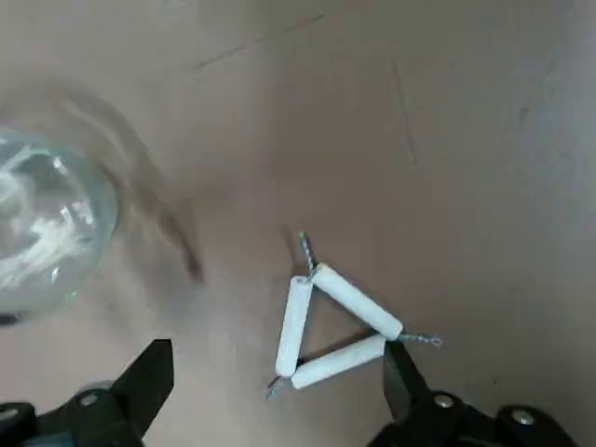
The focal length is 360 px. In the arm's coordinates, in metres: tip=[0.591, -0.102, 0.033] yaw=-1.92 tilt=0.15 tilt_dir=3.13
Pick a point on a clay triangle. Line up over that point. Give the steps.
Clay triangle: pixel (331, 326)
Going straight down, the gripper lands at: (281, 306)
Offset right in the picture: about 0.026 m
Offset up in the picture: about -0.013 m
Picture right, in the arm's axes = (cos(yaw), sin(yaw)) = (cos(-1.92), sin(-1.92)) = (-0.342, -0.940)
Picture up, in the arm's axes = (-sin(yaw), cos(yaw)) = (0.940, -0.342)
Move = offset right * picture right + offset up * picture up = 0.026 * (-0.342, -0.940) + (-0.013) * (0.940, -0.342) = (-0.021, -0.020) m
Goal = tip + move = (0.591, -0.102) + (-0.021, -0.020) = (0.570, -0.122) m
Length of the move = sqrt((-0.021)^2 + (-0.020)^2) = 0.029 m
Lined up already (within 0.02 m)? 0.029 >= 0.02, so no
